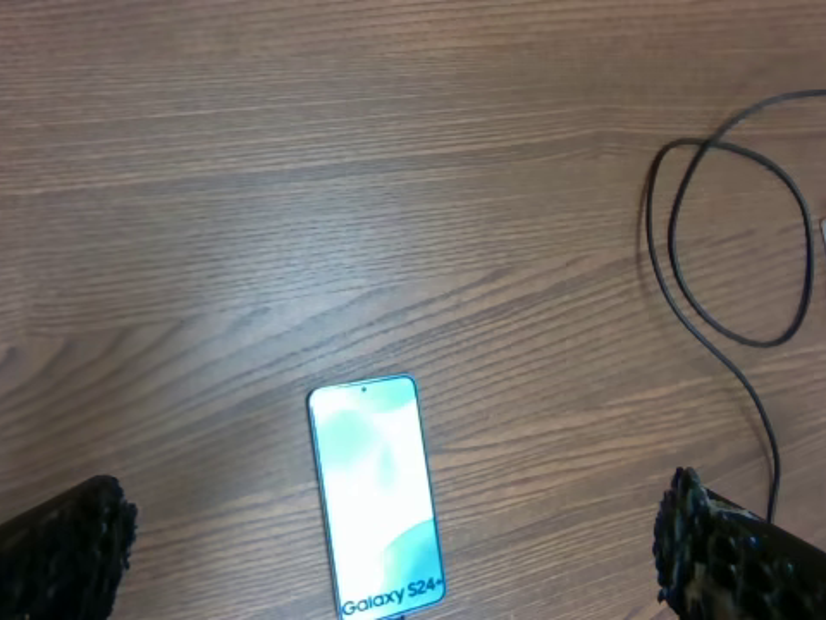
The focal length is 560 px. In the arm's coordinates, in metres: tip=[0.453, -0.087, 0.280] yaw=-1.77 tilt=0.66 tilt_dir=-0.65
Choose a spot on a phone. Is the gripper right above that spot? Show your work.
Phone: at (363, 414)
Going straight down, the gripper lands at: (258, 412)
Error right in the image ≈ 0.069 m
Error up in the image ≈ 0.000 m
Image right, in the arm's axes = (cos(yaw), sin(yaw)) = (cos(-1.77), sin(-1.77)) = (-0.198, -0.980)
Image up, in the arm's axes = (-sin(yaw), cos(yaw)) = (0.980, -0.198)
Move = error right * image right + error up * image up = 0.069 * (-0.198, -0.980) + 0.000 * (0.980, -0.198) = (-0.014, -0.068) m
Target = tip + move = (0.453, -0.087) + (-0.014, -0.068) = (0.439, -0.155) m
Distance to move = sqrt((-0.014)^2 + (-0.068)^2) = 0.069 m
Lined up (within 0.02 m)? 0.069 >= 0.02, so no
